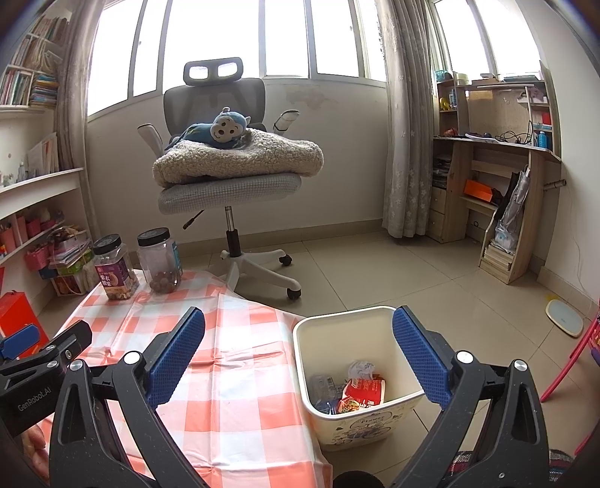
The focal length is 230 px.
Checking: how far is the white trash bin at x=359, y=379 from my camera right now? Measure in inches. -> Approximately 17.4 in
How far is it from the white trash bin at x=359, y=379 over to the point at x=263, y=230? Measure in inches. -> Approximately 46.0 in
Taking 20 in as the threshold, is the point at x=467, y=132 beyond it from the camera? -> Yes
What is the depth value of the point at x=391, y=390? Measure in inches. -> Approximately 17.2 in
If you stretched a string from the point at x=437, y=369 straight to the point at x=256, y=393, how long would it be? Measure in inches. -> Approximately 12.0 in
